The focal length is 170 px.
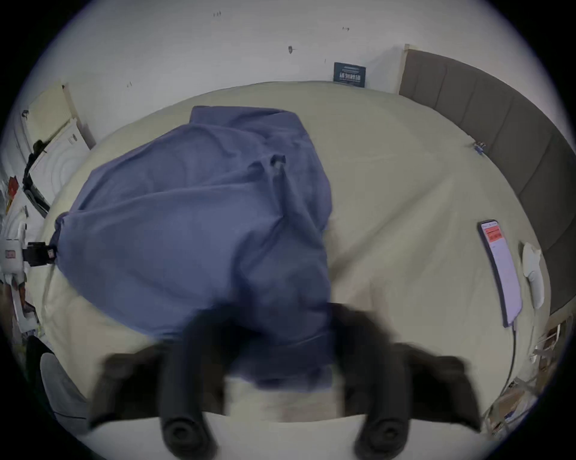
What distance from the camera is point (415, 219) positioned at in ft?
0.50

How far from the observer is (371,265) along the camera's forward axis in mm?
134

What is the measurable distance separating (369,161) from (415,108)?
45.7 centimetres

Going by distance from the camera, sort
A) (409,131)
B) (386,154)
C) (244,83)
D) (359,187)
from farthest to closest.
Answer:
(244,83)
(409,131)
(386,154)
(359,187)

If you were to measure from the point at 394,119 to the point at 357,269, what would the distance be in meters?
0.38

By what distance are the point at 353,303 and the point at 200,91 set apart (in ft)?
3.65

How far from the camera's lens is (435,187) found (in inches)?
6.85

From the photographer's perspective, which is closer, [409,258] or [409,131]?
[409,258]

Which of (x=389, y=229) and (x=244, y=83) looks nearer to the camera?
(x=389, y=229)

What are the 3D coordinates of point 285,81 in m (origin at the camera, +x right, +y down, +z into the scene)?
(-0.015, -0.749, 0.645)

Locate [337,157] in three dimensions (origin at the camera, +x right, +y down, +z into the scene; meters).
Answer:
(0.067, -0.100, 0.215)

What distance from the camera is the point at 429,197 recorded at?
0.545ft

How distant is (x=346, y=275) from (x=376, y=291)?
0.03 metres

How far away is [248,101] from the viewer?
44.2 centimetres

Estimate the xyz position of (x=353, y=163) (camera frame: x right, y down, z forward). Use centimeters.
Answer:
(8.7, -8.8, 20.5)

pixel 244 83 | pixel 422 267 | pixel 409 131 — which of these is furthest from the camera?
pixel 244 83

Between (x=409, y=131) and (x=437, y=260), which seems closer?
(x=437, y=260)

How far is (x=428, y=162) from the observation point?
0.20 metres

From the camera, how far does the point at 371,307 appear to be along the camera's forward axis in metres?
0.12

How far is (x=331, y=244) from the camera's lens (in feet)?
0.51

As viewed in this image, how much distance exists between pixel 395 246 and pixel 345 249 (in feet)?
0.17

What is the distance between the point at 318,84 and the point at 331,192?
2.424 feet

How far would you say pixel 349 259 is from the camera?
0.14 m
